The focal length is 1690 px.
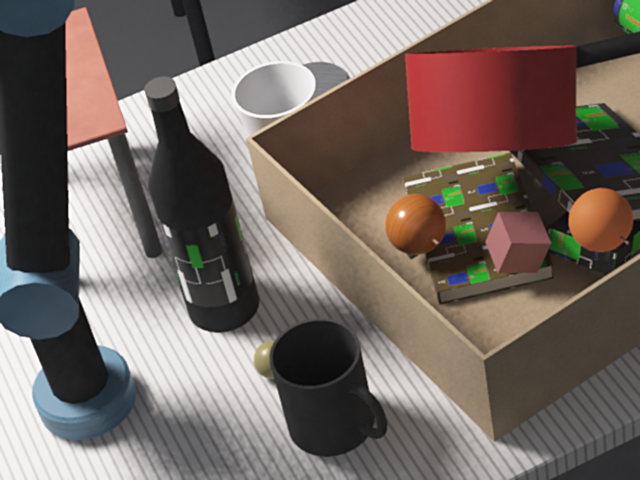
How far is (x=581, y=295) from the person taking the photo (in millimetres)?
1535

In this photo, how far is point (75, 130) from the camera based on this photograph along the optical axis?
5.540 feet

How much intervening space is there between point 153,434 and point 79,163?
42.3cm

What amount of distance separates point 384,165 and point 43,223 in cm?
50.3

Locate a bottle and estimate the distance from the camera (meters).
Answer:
[198,219], 1.619 meters

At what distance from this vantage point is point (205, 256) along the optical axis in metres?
1.654

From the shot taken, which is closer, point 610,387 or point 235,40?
point 610,387

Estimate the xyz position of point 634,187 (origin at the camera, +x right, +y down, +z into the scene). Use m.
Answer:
(0.317, -0.053, 1.704)

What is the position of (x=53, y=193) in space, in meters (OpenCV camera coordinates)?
(-0.230, -0.040, 1.460)

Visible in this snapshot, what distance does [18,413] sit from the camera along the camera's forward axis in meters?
1.701

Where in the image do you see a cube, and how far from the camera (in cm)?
(518, 242), 165.7 cm

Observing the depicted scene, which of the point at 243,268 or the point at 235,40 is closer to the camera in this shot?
the point at 243,268

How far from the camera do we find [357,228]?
180.4cm

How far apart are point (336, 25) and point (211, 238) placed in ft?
1.658

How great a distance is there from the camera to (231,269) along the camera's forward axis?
1.680 metres

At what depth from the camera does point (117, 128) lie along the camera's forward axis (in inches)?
66.17

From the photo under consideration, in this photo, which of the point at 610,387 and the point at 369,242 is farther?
the point at 369,242

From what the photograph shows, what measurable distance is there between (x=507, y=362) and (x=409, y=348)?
154mm

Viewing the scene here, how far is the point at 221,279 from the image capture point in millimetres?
1681
